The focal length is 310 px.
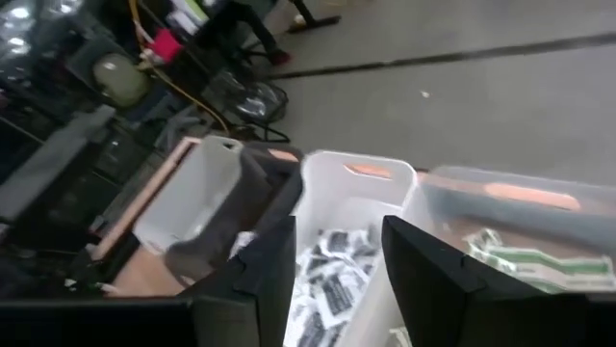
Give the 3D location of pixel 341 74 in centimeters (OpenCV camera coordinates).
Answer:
(20.0, -71.8, 228.5)

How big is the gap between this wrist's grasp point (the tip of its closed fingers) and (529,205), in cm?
18.7

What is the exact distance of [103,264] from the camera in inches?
24.33

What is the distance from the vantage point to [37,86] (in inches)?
106.08

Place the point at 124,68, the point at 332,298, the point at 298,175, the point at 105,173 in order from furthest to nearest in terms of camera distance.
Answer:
the point at 105,173, the point at 124,68, the point at 298,175, the point at 332,298

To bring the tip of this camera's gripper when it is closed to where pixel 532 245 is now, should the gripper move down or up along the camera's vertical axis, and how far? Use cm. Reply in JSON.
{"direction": "down", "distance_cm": 3.8}

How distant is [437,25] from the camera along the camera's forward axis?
1.995 meters

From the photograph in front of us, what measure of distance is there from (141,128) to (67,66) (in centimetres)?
86.9

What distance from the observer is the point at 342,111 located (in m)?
2.003

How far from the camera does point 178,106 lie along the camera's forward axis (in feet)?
12.097

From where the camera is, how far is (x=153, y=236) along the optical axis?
486mm

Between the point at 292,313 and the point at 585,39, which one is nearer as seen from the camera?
the point at 292,313

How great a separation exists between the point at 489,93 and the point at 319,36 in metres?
1.910

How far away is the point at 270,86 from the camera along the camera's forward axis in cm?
231.6

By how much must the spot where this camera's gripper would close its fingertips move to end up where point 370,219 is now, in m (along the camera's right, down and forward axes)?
(0.052, 0.033, 0.239)

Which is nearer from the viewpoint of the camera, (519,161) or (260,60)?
(519,161)

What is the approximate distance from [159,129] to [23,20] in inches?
54.61

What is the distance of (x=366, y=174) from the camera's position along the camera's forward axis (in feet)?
1.061

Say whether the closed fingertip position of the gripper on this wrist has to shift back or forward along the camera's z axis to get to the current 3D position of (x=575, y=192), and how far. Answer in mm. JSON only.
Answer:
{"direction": "forward", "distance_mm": 81}

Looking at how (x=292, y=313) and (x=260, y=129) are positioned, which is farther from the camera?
(x=260, y=129)

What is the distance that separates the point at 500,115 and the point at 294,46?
7.450 feet

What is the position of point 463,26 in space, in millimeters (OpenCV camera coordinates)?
(891, -870, 1840)

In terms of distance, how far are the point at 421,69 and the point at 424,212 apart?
1.761 metres

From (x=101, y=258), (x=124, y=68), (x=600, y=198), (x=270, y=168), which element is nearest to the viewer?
(x=600, y=198)

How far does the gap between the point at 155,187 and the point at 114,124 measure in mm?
347

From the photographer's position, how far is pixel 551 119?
1199 millimetres

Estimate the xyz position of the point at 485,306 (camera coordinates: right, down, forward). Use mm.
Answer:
(29, 23, 52)
